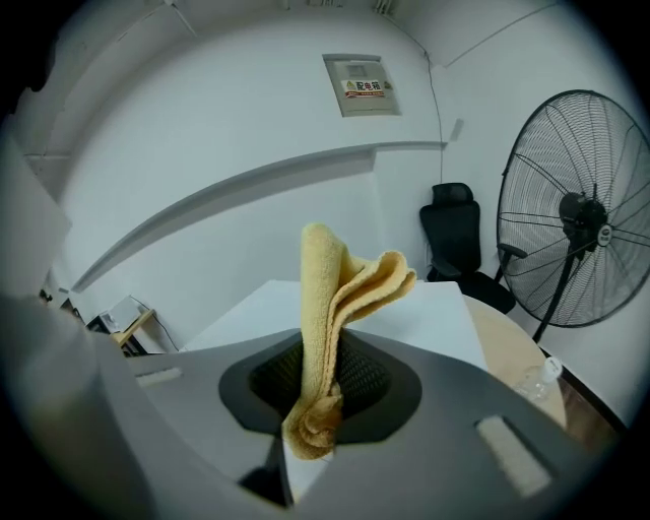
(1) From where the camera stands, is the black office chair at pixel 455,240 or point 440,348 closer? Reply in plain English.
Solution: In the comparison between the black office chair at pixel 455,240 and point 440,348, the closer to the camera is point 440,348.
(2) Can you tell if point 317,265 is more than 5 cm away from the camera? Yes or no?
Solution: yes
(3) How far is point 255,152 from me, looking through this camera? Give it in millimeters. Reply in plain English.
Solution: The range from the camera to point 255,152 is 761 mm.
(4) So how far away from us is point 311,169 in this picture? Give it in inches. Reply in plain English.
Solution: Point 311,169 sits 38.3 in from the camera.
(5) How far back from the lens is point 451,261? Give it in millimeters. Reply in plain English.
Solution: The camera is separated from point 451,261 by 960 mm.
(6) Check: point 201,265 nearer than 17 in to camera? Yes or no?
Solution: no
